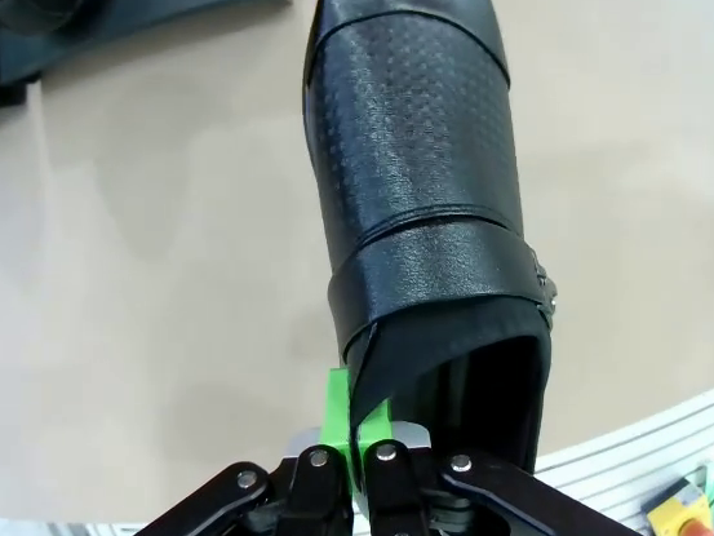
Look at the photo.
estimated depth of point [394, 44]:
5 inches
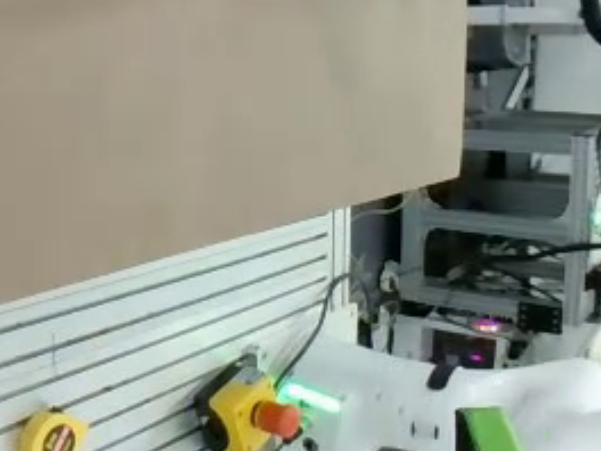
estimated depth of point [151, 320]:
33 inches
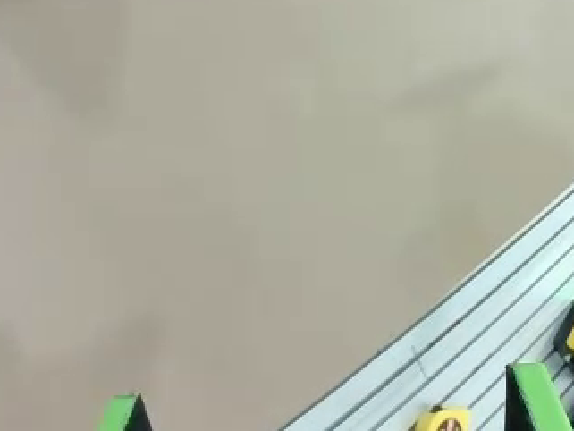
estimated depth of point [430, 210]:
18 inches
